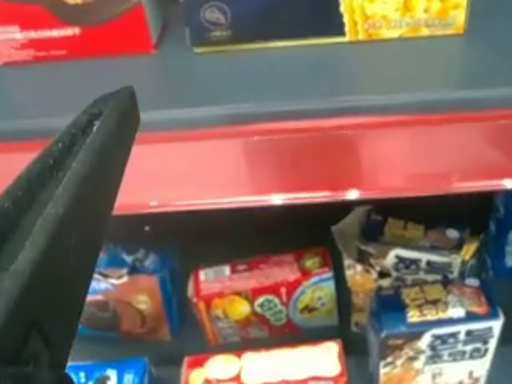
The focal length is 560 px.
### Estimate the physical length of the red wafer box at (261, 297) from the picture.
I'd put the red wafer box at (261, 297) at 15.1 cm.

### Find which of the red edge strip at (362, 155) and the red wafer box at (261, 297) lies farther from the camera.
The red wafer box is more distant.

